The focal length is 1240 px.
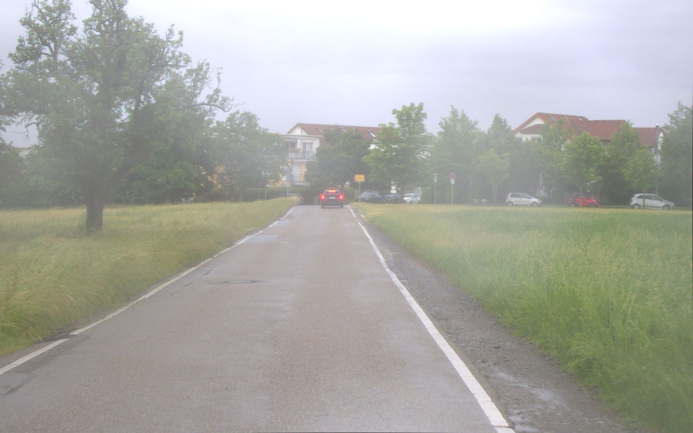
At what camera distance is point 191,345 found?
12.9 metres

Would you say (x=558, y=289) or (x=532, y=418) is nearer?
(x=532, y=418)

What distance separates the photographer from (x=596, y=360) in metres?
10.7

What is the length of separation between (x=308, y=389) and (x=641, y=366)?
2606 mm

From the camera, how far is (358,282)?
22.2 metres

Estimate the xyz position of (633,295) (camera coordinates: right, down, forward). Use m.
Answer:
(3.15, 0.90, 13.44)

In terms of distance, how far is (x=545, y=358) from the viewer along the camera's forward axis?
483 inches

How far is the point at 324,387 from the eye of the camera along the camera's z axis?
10109mm

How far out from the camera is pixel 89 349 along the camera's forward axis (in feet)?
42.7

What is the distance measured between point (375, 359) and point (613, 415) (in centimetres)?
311

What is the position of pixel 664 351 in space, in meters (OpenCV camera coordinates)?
(2.42, 1.05, 9.32)

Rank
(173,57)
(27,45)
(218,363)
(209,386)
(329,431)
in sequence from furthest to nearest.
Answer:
(27,45) → (173,57) → (218,363) → (209,386) → (329,431)

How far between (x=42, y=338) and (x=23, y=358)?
201cm

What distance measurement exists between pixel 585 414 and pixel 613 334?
5.47 feet

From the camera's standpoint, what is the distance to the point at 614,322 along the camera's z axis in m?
11.7

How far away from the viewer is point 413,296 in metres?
19.2

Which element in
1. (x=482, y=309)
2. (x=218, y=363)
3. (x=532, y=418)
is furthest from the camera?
(x=482, y=309)

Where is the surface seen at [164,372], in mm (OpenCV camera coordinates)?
(-1596, 1414, 10963)

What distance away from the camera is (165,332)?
1431cm

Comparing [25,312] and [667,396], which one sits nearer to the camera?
[667,396]

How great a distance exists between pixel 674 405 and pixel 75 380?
508 cm

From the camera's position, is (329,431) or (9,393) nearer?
(329,431)

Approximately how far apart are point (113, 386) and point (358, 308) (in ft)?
23.3
